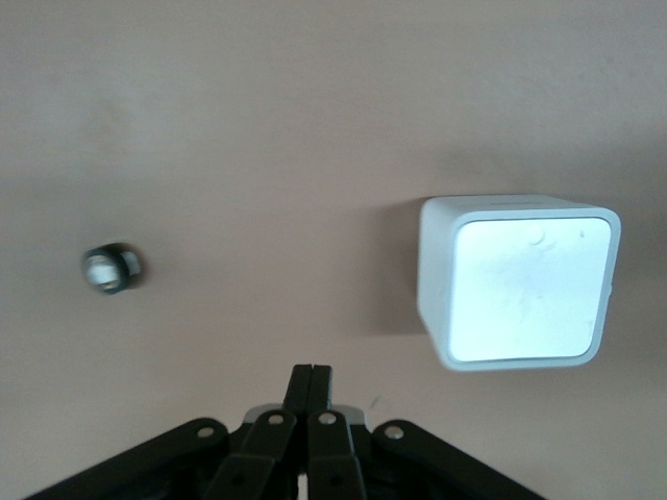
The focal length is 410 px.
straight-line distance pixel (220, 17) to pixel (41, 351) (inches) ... 17.0
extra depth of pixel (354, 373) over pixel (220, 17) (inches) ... 4.5
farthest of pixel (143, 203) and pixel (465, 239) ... pixel (143, 203)
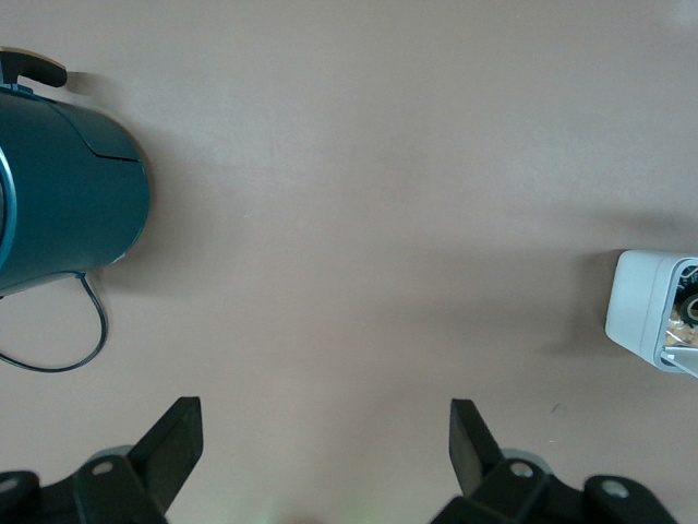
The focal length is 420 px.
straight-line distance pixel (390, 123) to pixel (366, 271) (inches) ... 8.4
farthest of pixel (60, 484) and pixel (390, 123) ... pixel (390, 123)
